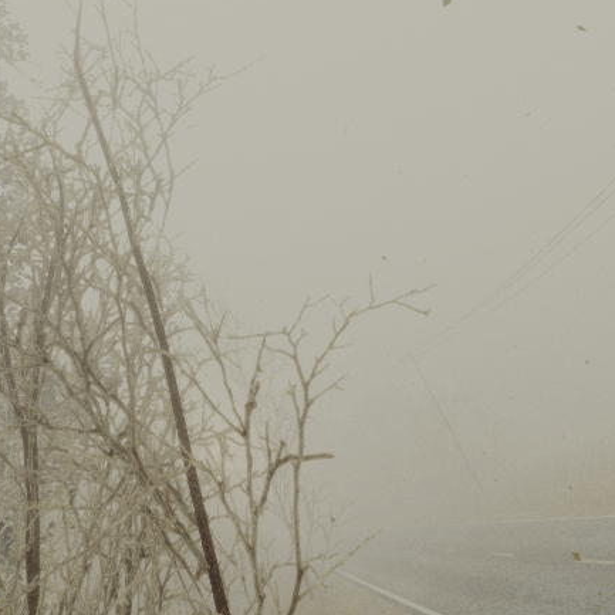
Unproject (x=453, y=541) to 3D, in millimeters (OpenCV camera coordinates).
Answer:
(6743, 10825, 23506)

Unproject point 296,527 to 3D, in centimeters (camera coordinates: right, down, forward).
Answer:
(-11, 158, 356)

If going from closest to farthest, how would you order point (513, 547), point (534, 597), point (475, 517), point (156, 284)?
point (156, 284), point (534, 597), point (513, 547), point (475, 517)

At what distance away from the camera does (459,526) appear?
28206 mm

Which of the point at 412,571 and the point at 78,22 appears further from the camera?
the point at 412,571

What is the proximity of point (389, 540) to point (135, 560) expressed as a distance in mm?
33336

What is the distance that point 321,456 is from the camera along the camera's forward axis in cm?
295

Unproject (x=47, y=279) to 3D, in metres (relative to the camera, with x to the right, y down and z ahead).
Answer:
(-2.83, -0.33, 4.73)

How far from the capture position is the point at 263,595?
3309mm

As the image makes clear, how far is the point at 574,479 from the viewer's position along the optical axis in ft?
84.6

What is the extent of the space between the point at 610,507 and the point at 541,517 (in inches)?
154

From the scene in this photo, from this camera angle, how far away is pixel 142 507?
13.8 feet

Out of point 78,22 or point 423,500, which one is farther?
point 423,500

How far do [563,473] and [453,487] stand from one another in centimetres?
1152

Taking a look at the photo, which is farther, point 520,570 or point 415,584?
point 415,584

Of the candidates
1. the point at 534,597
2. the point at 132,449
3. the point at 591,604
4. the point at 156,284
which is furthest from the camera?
the point at 534,597

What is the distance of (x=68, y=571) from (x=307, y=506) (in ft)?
73.7

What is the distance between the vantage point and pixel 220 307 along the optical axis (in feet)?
91.5

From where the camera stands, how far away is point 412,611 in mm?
15891

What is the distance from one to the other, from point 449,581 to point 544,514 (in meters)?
8.30

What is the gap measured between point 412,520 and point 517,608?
107 feet

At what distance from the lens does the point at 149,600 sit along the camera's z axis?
3761mm
